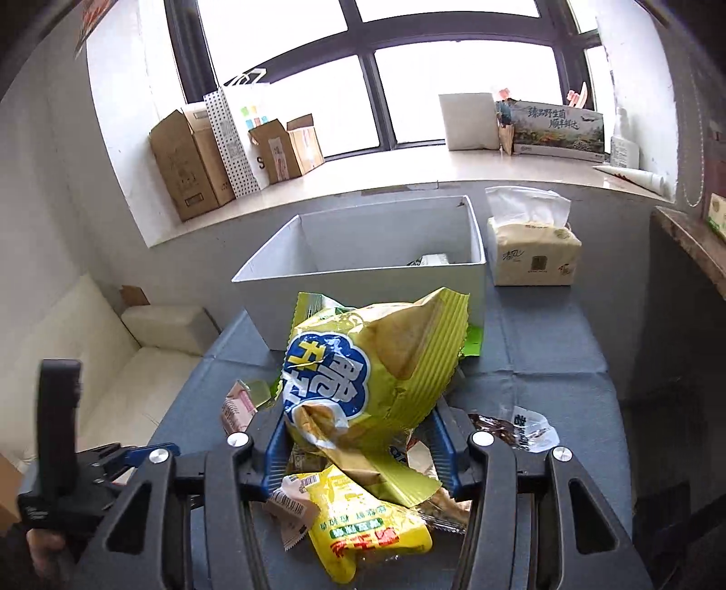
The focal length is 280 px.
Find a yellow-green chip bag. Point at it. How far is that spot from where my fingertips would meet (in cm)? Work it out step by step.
Where the fingertips would meet: pixel (360, 391), depth ≈ 12.9 cm
Yellow-green chip bag: pixel (364, 373), depth ≈ 9.2 cm
Forward = object depth - fingertip depth = 9.2 - 12.9 = -3.7 cm
Right of the fingertips ≈ 0.1 cm
Down from the fingertips ≈ -1.7 cm
Total distance = √(forward² + right² + down²) = √((-3.7)² + 0.1² + (-1.7)²) = 4.1 cm
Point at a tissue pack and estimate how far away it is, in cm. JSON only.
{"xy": [533, 246], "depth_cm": 31.8}
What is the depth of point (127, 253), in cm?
79.8
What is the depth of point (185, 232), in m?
0.67
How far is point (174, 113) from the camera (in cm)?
56.7
